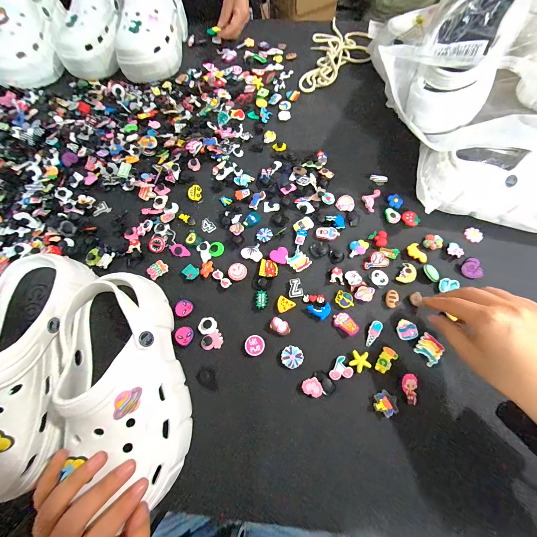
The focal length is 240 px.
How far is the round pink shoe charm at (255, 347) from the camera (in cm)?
31.1
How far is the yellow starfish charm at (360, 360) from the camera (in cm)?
29.9
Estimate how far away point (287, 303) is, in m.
0.33
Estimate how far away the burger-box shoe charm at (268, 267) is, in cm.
34.9
